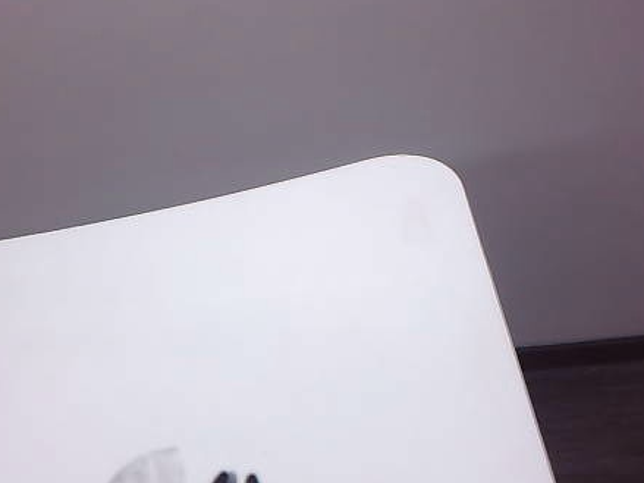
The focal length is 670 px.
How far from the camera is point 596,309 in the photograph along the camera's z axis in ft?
3.474

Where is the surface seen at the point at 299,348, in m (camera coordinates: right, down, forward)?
(-0.012, 0.059, 0.368)

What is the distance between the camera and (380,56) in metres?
0.762

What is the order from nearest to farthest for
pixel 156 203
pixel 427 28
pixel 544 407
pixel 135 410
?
pixel 135 410
pixel 427 28
pixel 156 203
pixel 544 407

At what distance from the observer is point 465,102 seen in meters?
0.802

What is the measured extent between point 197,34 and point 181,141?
0.489 ft

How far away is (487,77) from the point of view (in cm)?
77.9

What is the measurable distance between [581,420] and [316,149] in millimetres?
636

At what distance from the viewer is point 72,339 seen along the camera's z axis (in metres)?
0.402

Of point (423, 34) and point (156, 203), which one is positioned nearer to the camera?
point (423, 34)

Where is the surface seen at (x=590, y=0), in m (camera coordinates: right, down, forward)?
(0.285, -0.256, 0.717)

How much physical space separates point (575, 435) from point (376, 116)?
627 millimetres

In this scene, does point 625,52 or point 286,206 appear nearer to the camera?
point 286,206

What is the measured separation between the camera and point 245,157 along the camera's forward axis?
857 millimetres

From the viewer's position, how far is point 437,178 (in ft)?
1.514

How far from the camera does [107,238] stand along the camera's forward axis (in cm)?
47.4

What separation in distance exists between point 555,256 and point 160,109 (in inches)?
23.19

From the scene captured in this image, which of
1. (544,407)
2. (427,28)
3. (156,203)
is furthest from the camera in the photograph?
(544,407)

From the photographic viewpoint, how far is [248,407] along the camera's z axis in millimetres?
345

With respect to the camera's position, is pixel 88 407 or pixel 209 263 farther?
pixel 209 263

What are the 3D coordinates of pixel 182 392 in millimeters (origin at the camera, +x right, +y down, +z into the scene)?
(-75, 81, 358)

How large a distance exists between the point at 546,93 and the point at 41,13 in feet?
1.906

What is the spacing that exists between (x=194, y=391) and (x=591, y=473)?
870mm
